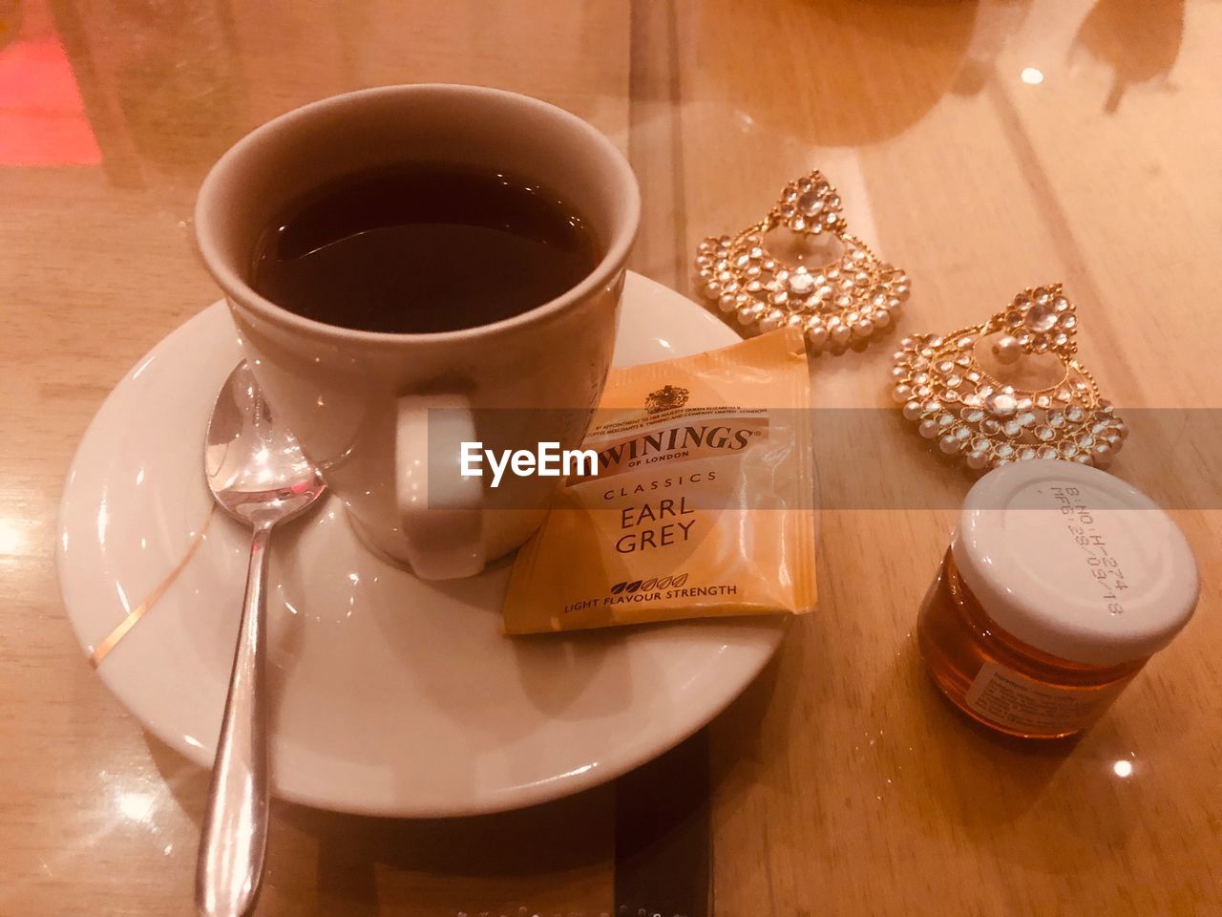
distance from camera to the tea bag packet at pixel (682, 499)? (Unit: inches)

Roughly 9.6 inches from the viewpoint.

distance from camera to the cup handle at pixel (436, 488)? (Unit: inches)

Roughly 7.4 inches from the viewpoint.

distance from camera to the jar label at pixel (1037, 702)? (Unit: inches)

Roughly 8.4 inches from the viewpoint.

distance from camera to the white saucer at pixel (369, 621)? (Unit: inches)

Roughly 8.9 inches from the viewpoint.

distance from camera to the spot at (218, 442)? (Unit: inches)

Roughly 9.9 inches from the viewpoint.

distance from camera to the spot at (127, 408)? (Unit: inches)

Roughly 10.0 inches from the viewpoint.

